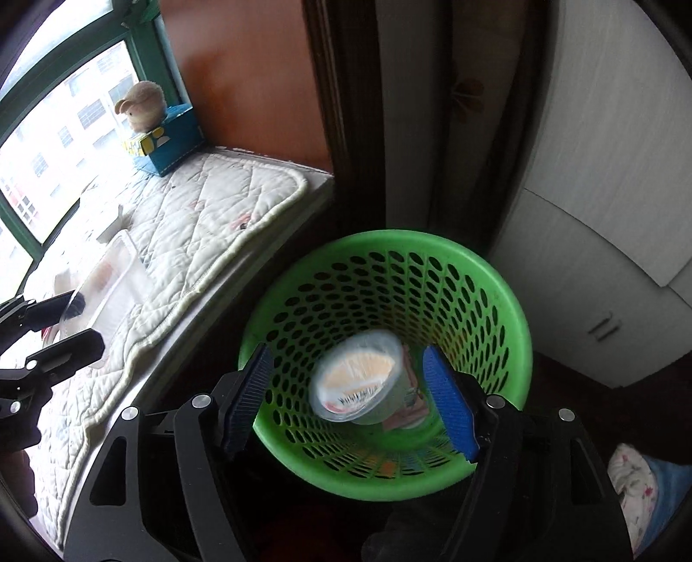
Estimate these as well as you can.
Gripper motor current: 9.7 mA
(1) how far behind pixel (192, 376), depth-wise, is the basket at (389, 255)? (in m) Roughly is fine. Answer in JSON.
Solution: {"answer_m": 0.09}
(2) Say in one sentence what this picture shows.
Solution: An open black gripper is over a green plastic basket with a lidded tub inside, next to a window ledge covered by a quilted mat.
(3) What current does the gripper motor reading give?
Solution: 9.7 mA
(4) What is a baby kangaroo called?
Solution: A joey
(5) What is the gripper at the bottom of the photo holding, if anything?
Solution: It doesn't appear to be holding anything; its jaws are open.
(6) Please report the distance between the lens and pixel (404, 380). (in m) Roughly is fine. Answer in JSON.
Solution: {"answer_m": 0.37}
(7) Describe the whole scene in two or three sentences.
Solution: A round green basket with holes in its sides sits low down between a window ledge and a pale cabinet, with a plastic tub inside it. The ledge has a light quilted mat on it, with a small plush toy and a blue box near the far end. A black gripper reaches in from the bottom, and part of another black gripper is at the left by a clear plastic container.
